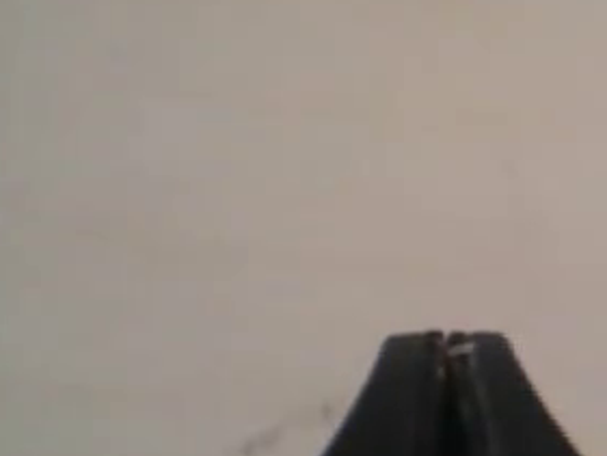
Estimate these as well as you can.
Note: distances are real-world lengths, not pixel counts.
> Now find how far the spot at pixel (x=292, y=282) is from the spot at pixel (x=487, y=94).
120 mm.
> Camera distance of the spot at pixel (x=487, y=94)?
441 mm.
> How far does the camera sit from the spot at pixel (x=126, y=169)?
413 mm.
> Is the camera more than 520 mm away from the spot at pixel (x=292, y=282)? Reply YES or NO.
NO.
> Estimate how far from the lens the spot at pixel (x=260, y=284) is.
394 mm.
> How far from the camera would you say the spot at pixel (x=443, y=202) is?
415 mm.
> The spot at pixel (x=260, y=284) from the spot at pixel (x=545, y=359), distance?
107 mm.
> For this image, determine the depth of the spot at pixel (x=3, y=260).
393 mm.
